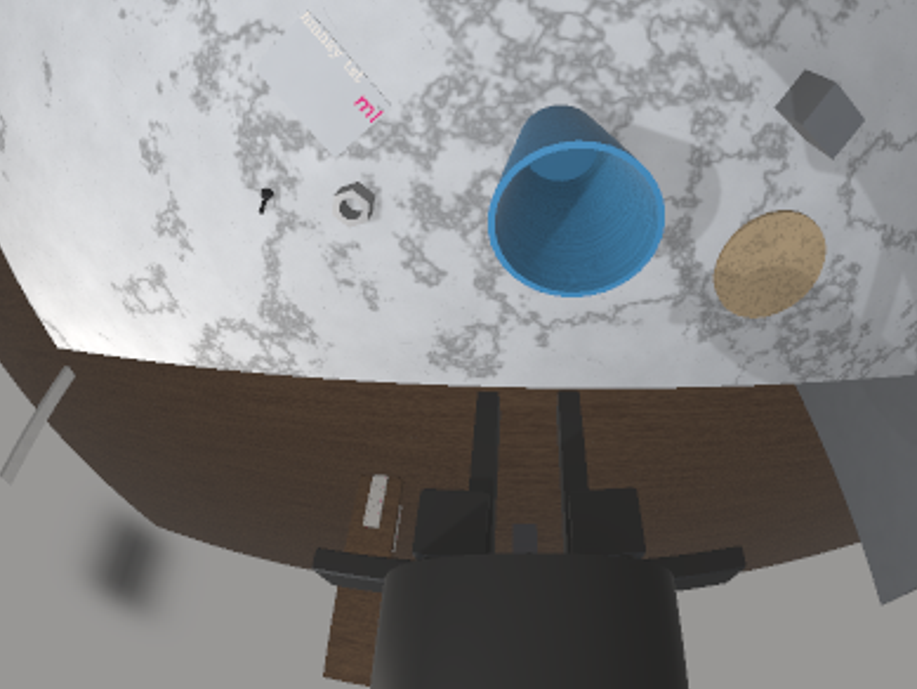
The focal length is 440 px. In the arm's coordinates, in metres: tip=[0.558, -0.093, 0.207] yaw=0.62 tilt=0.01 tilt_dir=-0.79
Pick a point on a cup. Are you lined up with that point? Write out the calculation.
Cup: pixel (574, 208)
Spot straight below the gripper: (526, 172)
Error right in the image ~ 0.027 m
Error up in the image ~ -0.014 m
Image right, in the arm's axes = (cos(yaw), sin(yaw)) = (cos(0.62), sin(0.62)) = (0.814, 0.581)
Image up, in the arm's axes = (-sin(yaw), cos(yaw)) = (-0.581, 0.814)
Move = error right * image right + error up * image up = 0.027 * (0.814, 0.581) + (-0.014) * (-0.581, 0.814) = (0.030, 0.004) m
Goal = tip + move = (0.558, -0.093) + (0.030, 0.004) = (0.588, -0.089) m
Length of the move = sqrt(0.030**2 + 0.004**2) = 0.030 m
Lined up (within 0.02 m)? 0.030 >= 0.02, so no
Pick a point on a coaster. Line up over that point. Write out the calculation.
Coaster: pixel (769, 263)
Spot straight below the gripper: (526, 172)
Error right in the image ~ 0.191 m
Error up in the image ~ -0.071 m
Image right, in the arm's axes = (cos(yaw), sin(yaw)) = (cos(0.62), sin(0.62)) = (0.814, 0.581)
Image up, in the arm's axes = (-sin(yaw), cos(yaw)) = (-0.581, 0.814)
Move = error right * image right + error up * image up = 0.191 * (0.814, 0.581) + (-0.071) * (-0.581, 0.814) = (0.197, 0.053) m
Goal = tip + move = (0.558, -0.093) + (0.197, 0.053) = (0.755, -0.040) m
Length of the move = sqrt(0.197**2 + 0.053**2) = 0.204 m
Lined up before the move (within 0.02 m)? 0.204 >= 0.02, so no
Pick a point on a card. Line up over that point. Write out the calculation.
Card: pixel (321, 83)
Spot straight below the gripper: (526, 172)
Error right in the image ~ -0.126 m
Error up in the image ~ 0.063 m
Image right, in the arm's axes = (cos(yaw), sin(yaw)) = (cos(0.62), sin(0.62)) = (0.814, 0.581)
Image up, in the arm's axes = (-sin(yaw), cos(yaw)) = (-0.581, 0.814)
Move = error right * image right + error up * image up = -0.126 * (0.814, 0.581) + 0.063 * (-0.581, 0.814) = (-0.139, -0.022) m
Goal = tip + move = (0.558, -0.093) + (-0.139, -0.022) = (0.419, -0.115) m
Length of the move = sqrt((-0.139)**2 + (-0.022)**2) = 0.141 m
Lined up before the move (within 0.02 m)? 0.141 >= 0.02, so no
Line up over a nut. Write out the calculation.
Nut: pixel (347, 211)
Spot straight below the gripper: (526, 172)
Error right in the image ~ -0.124 m
Error up in the image ~ -0.027 m
Image right, in the arm's axes = (cos(yaw), sin(yaw)) = (cos(0.62), sin(0.62)) = (0.814, 0.581)
Image up, in the arm's axes = (-sin(yaw), cos(yaw)) = (-0.581, 0.814)
Move = error right * image right + error up * image up = -0.124 * (0.814, 0.581) + (-0.027) * (-0.581, 0.814) = (-0.085, -0.094) m
Goal = tip + move = (0.558, -0.093) + (-0.085, -0.094) = (0.473, -0.187) m
Length of the move = sqrt((-0.085)**2 + (-0.094)**2) = 0.127 m
Lined up before the move (within 0.02 m)? 0.127 >= 0.02, so no
